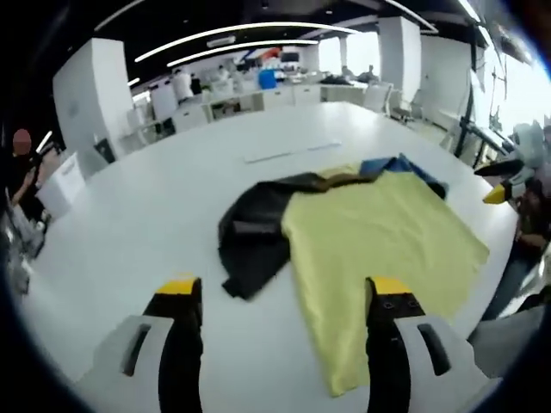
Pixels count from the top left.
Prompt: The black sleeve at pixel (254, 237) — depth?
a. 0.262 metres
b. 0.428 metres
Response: a

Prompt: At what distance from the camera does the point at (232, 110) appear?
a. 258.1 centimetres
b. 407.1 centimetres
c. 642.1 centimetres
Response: b

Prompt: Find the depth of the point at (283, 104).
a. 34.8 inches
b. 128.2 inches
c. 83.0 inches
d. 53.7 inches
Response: c

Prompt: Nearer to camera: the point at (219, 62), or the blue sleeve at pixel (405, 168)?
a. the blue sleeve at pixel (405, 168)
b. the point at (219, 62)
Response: a

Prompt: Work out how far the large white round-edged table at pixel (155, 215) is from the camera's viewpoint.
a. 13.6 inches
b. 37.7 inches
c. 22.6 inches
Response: a

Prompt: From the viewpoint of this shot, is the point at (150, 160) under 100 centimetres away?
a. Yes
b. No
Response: a

